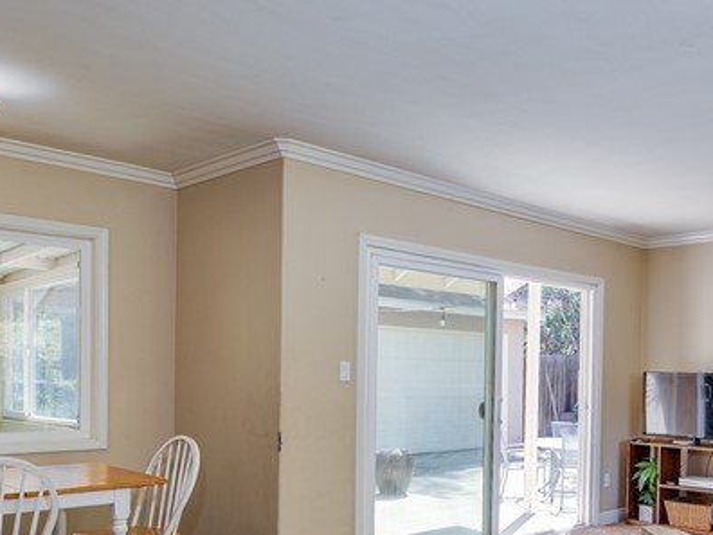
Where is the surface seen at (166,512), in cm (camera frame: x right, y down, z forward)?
(-95, 129, 420)

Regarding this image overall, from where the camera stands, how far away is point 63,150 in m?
4.99

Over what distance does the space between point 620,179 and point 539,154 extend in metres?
0.73

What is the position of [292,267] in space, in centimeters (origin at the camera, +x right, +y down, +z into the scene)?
(-30, 3, 445)

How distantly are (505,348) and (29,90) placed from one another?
3.25 metres

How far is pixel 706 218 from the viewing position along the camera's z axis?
5.71 m

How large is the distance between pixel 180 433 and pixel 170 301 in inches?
32.9

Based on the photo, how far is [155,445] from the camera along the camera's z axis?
5.14 m

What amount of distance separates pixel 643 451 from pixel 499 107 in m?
3.80

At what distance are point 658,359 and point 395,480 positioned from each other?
290 cm

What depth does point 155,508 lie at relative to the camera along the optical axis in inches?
175

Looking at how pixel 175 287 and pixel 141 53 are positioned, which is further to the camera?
pixel 175 287

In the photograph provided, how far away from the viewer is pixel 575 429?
669 cm

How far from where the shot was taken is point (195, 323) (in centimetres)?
512

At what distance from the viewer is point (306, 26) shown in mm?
3015

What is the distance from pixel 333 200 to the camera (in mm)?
4662

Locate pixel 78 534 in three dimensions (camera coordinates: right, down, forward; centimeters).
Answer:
(-133, 133, 404)

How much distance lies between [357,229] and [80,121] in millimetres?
1474

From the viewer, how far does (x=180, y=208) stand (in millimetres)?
5405

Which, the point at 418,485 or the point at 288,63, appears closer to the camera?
the point at 288,63
